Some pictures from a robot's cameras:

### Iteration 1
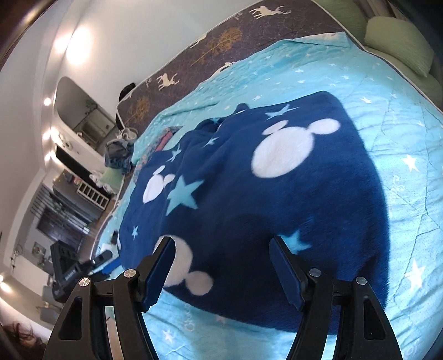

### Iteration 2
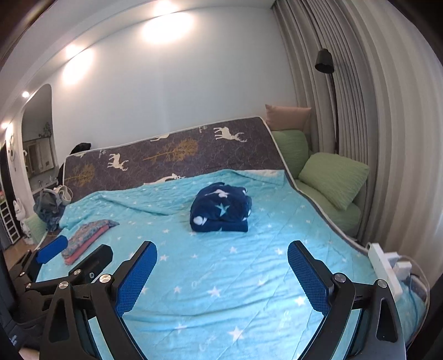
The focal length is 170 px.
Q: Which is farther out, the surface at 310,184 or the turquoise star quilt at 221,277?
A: The surface at 310,184
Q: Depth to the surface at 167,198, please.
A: 89.8 centimetres
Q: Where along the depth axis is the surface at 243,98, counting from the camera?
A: 131.5 centimetres
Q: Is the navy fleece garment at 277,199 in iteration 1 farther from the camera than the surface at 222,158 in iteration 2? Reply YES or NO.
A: NO
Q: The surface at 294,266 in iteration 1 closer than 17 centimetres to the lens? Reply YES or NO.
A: YES
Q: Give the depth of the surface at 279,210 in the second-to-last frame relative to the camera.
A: 11.5 centimetres
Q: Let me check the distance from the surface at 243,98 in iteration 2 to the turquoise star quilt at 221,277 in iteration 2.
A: 142.2 centimetres
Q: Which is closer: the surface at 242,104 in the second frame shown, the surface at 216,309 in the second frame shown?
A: The surface at 216,309 in the second frame shown
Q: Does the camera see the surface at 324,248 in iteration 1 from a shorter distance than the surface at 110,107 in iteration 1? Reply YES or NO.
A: YES
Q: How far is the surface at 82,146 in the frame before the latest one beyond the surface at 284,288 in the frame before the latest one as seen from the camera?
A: 210.9 centimetres
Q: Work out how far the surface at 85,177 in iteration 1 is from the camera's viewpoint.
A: 293.5 centimetres
